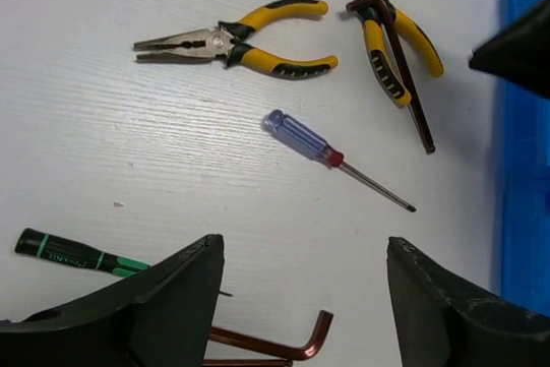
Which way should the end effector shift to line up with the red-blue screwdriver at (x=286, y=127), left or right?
left
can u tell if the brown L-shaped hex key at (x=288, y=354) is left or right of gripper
left
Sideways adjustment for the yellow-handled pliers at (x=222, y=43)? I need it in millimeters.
left 70 millimeters
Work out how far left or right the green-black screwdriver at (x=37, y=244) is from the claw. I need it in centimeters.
left 17.5 centimeters
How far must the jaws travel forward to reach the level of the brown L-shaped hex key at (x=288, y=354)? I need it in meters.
0.029 meters
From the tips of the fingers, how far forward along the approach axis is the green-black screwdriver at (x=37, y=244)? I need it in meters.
0.055 meters
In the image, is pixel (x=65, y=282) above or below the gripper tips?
below
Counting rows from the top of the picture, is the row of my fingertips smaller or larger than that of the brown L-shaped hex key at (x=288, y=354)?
smaller
